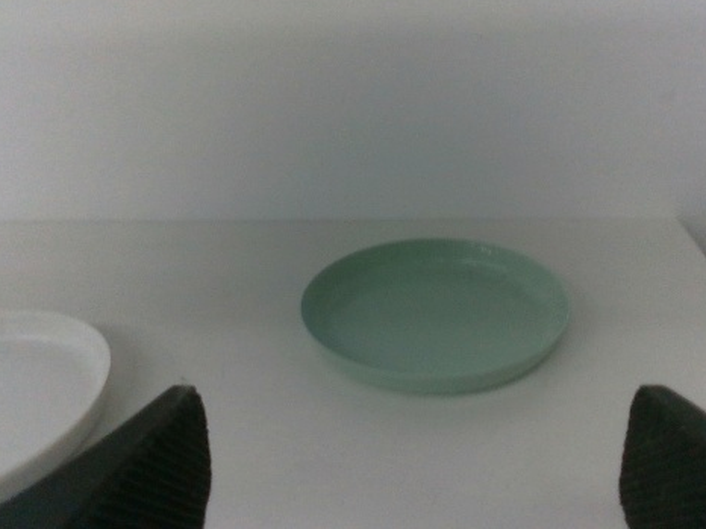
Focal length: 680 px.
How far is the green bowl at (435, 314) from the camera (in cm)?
47.0
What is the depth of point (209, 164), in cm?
64.0
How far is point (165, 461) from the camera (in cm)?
9.9
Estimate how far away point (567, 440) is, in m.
0.376
